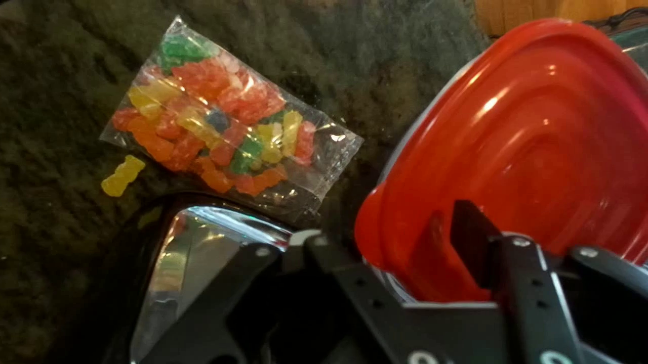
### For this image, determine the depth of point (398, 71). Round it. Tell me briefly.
Looking through the camera, point (398, 71) is about 26 centimetres away.

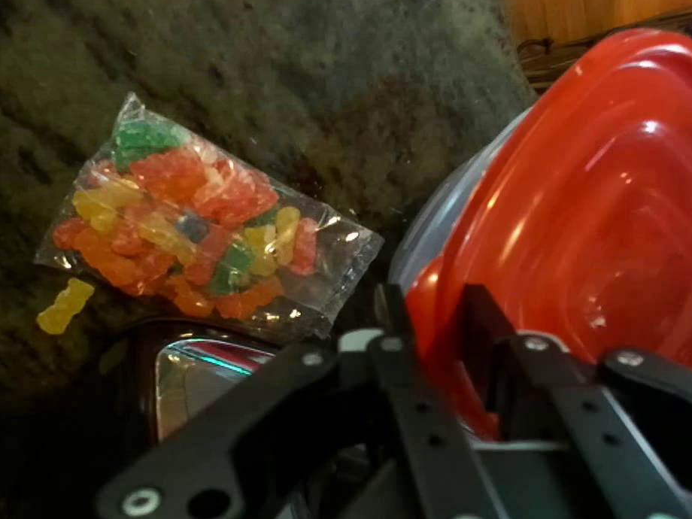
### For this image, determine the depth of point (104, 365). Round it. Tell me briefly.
Looking through the camera, point (104, 365) is about 24 centimetres away.

